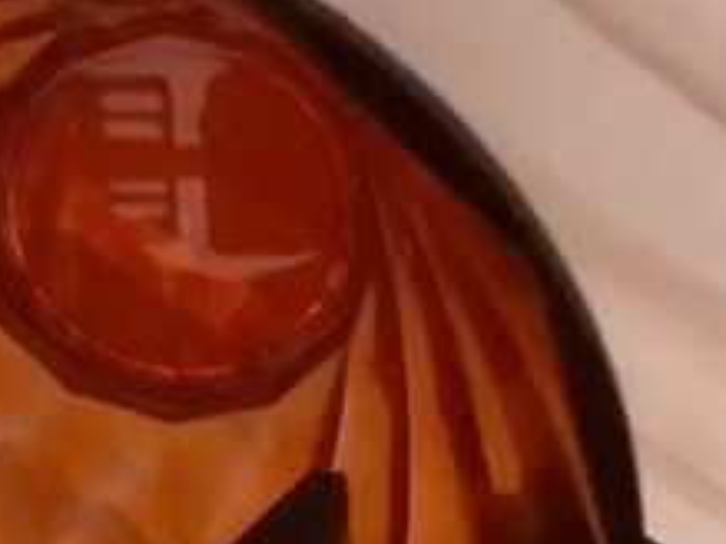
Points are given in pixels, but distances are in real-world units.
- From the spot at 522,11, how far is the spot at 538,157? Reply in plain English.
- They're about 0.023 m apart.
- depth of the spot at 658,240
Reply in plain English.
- Maybe 0.179 m.
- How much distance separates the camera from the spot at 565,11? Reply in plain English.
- It's roughly 0.168 m from the lens.
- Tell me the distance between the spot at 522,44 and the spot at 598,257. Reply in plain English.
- Close to 0.037 m.
